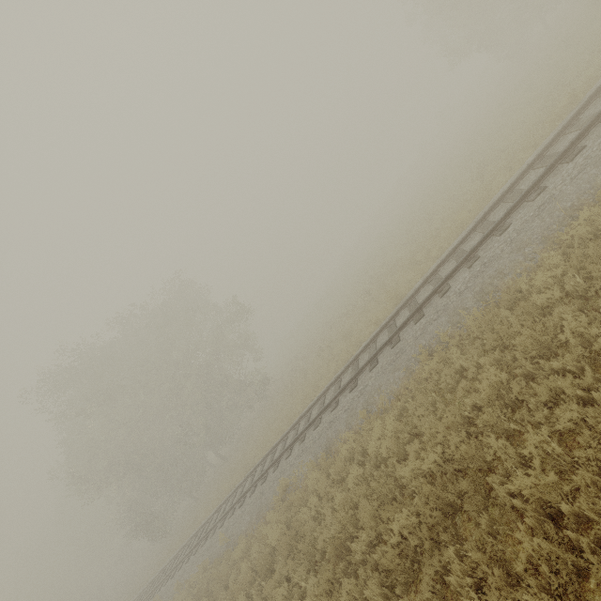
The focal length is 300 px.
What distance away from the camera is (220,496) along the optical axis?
23156 mm

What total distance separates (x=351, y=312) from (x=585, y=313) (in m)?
16.3

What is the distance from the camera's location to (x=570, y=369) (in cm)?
506

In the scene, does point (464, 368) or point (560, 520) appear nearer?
point (560, 520)

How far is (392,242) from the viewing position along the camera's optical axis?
26.3 meters

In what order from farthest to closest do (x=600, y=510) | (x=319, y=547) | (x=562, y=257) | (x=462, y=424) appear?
(x=319, y=547) > (x=562, y=257) > (x=462, y=424) > (x=600, y=510)

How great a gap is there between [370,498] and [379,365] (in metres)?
4.79

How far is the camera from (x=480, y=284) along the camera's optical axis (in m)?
8.62

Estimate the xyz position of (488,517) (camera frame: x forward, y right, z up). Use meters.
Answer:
(4.67, 2.92, -3.38)

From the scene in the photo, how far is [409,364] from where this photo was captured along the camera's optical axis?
9.41 m

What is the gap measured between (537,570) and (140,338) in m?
31.2

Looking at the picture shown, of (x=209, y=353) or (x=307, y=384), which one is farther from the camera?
(x=209, y=353)

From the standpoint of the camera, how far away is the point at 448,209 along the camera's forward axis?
16984 millimetres

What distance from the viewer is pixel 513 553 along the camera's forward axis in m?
4.24

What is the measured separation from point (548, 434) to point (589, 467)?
0.55 m

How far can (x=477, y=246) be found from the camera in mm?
9648

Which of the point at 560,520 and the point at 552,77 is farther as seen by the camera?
the point at 552,77

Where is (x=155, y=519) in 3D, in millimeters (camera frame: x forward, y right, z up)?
(26250, -12674, -19154)

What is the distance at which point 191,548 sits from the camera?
57.3 feet

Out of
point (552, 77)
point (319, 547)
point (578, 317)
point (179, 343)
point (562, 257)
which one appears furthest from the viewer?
point (179, 343)

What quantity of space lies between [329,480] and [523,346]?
23.4 ft

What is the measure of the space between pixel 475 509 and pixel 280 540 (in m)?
7.44
